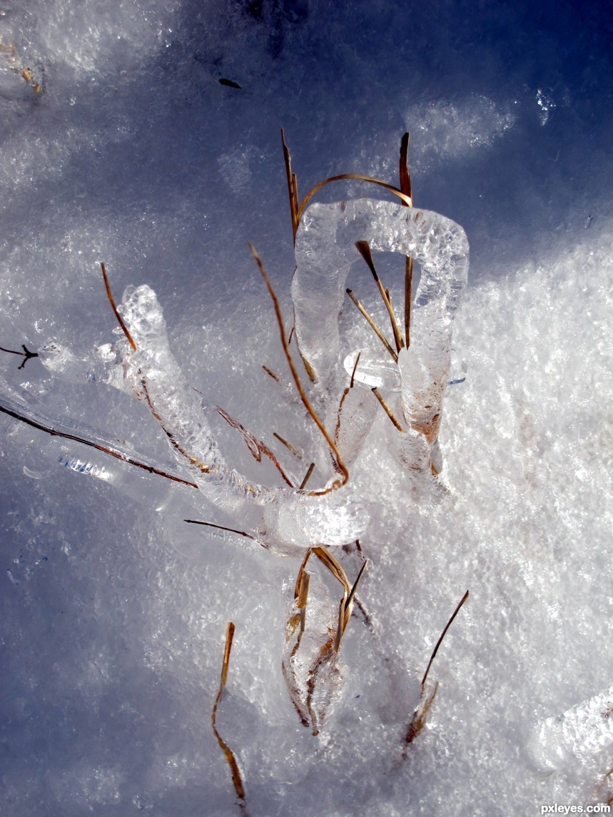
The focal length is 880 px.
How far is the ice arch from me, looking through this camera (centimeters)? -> It's about 30.2cm away.
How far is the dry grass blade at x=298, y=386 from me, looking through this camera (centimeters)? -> It's about 27.6cm away.
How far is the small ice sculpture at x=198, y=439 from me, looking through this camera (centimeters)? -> It's about 30.2cm away.
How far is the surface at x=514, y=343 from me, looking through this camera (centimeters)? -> It's about 35.7cm away.
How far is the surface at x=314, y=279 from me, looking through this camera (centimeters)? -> It's about 31.0cm away.
